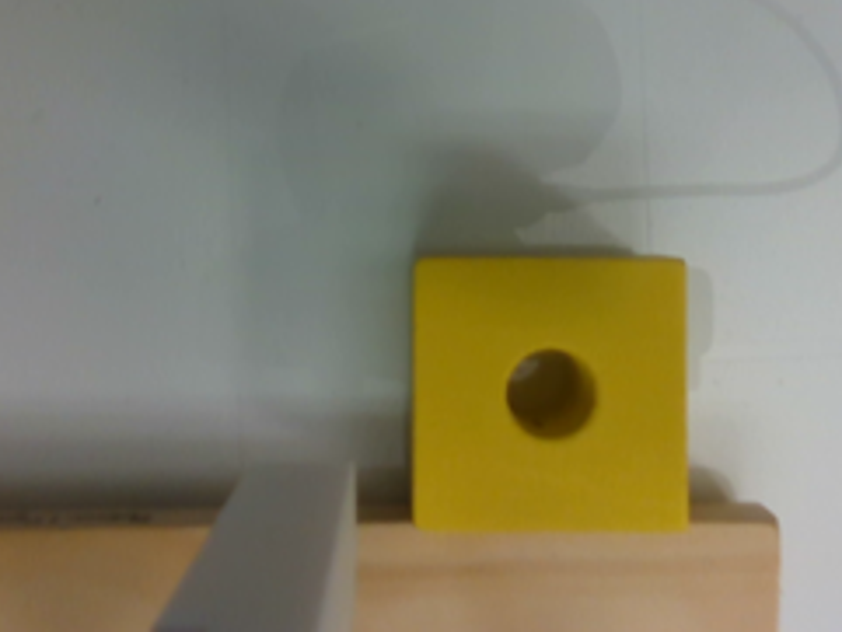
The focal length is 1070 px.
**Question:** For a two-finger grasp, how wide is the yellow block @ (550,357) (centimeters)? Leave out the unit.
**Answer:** 4.9

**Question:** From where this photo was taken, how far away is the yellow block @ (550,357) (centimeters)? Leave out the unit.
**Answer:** 21.5

